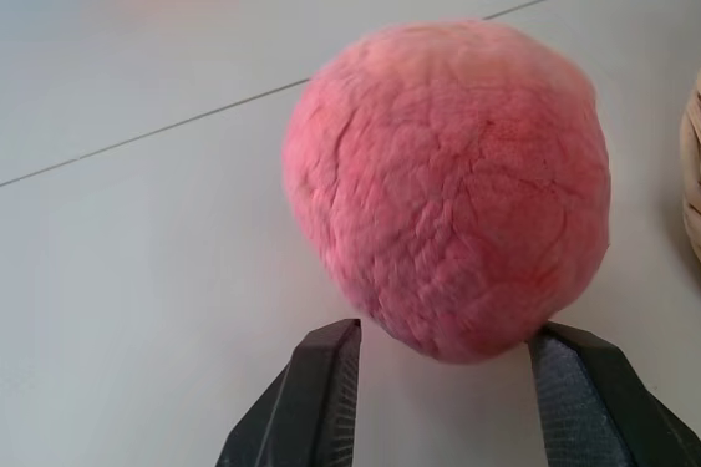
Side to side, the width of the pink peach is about 0.06 metres.
